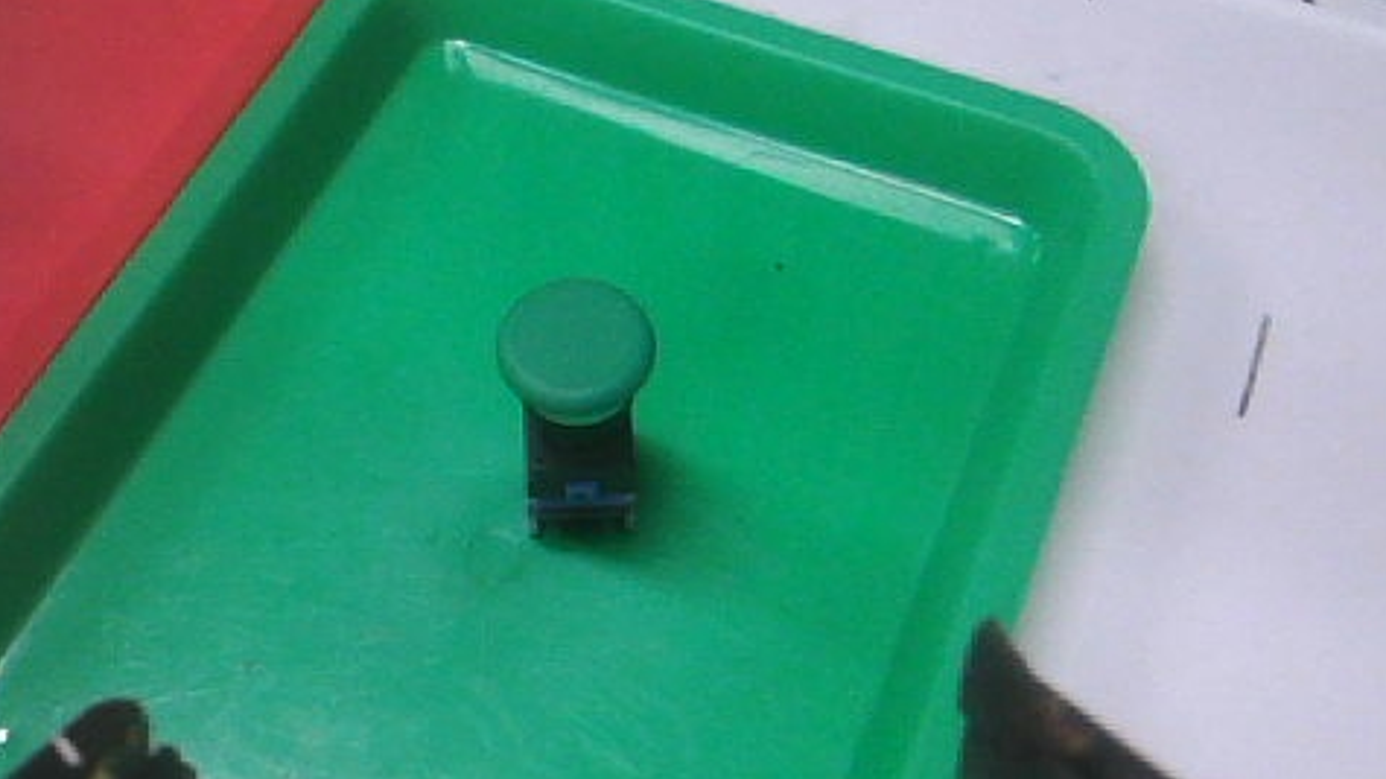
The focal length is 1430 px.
Input: What width must the gripper clear to close on the green button in centimeters? Number only.
Output: 3.6
Input: From where this photo was taken, how far away is the green button in centimeters? Number only.
Output: 33.6
